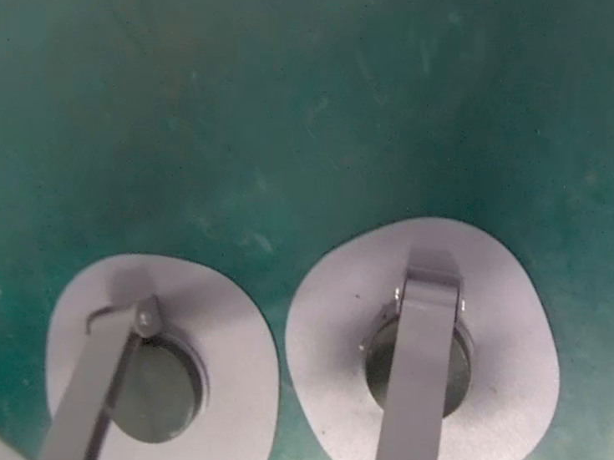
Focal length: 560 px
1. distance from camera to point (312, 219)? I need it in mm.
177
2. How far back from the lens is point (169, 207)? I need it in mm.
189
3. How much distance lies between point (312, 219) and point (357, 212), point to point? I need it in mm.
14
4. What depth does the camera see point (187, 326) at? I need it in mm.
192
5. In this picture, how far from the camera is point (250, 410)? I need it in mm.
190
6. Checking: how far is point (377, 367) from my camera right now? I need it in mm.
174
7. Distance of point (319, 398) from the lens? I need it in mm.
184
